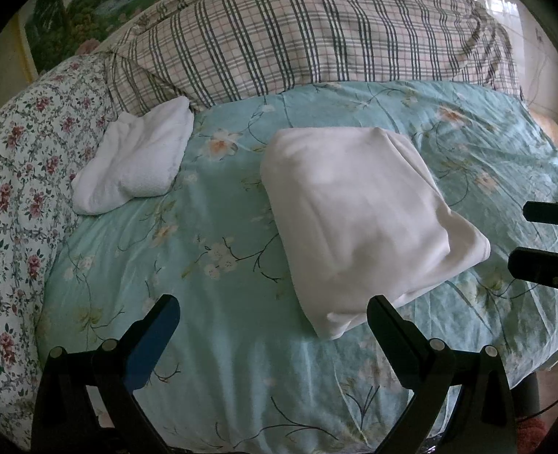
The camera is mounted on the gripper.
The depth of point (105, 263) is 32.2 cm.
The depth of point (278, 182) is 26.9 cm.
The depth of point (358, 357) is 17.4 cm.
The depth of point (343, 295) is 16.6 cm.
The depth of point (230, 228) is 32.0 cm.
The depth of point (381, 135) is 30.8 cm.
